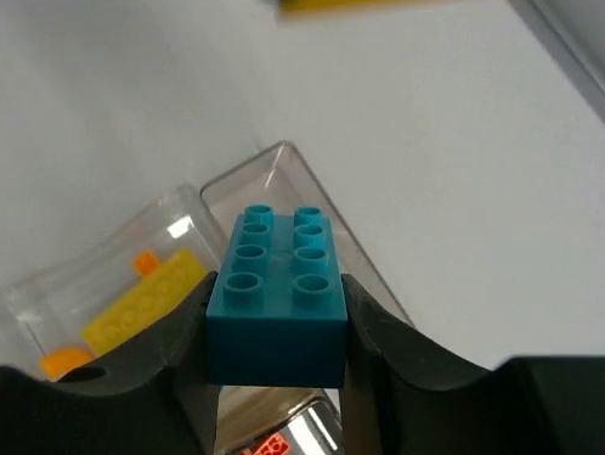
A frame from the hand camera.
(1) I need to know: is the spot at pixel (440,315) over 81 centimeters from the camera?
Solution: No
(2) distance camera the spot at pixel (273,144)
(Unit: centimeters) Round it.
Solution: Close to 39 centimeters.
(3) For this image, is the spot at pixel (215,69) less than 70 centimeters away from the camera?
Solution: Yes
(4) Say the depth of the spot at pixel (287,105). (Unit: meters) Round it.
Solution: Maybe 0.40 meters.
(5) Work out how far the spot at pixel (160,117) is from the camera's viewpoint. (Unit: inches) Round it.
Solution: 15 inches, roughly.
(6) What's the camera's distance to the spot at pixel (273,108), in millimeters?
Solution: Looks like 396 millimeters.
